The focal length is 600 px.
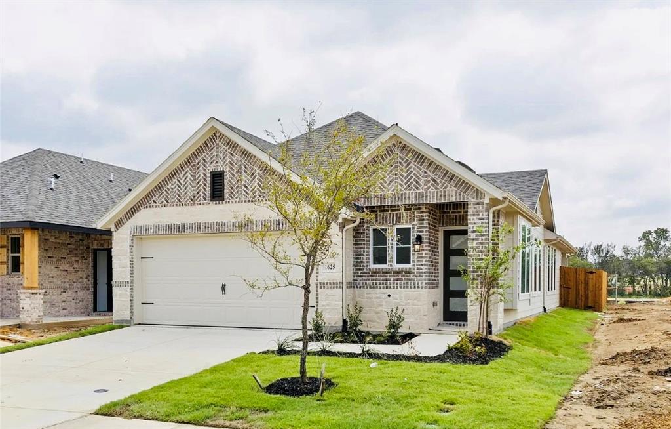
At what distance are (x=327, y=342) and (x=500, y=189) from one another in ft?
15.7

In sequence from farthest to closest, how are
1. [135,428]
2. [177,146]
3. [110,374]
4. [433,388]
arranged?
1. [177,146]
2. [110,374]
3. [433,388]
4. [135,428]

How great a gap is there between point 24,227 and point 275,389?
36.3 feet

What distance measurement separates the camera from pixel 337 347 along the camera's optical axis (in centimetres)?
1135

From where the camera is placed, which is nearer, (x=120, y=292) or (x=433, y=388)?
(x=433, y=388)

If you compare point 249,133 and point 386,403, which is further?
point 249,133

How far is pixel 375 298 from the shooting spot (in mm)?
13773

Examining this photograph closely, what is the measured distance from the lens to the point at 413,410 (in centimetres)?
709

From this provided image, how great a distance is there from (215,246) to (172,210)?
146 cm

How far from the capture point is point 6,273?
1748 centimetres

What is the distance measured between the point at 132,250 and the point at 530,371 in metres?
10.2

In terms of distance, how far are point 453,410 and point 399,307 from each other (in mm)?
6383

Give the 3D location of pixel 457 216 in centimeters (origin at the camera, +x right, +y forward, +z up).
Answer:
(290, 1432, -5)

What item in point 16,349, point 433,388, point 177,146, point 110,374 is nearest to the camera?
point 433,388

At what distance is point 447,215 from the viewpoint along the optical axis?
47.3 feet

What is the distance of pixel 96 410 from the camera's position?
7492 millimetres

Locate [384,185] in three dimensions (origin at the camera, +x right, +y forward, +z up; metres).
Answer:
(1.13, 13.79, 0.65)

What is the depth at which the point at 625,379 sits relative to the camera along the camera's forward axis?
388 inches

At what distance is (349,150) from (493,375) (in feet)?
13.2

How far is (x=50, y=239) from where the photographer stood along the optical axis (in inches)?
689

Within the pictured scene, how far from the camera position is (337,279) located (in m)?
13.5

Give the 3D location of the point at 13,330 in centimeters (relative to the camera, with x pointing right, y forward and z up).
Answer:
(-815, 1526, -293)
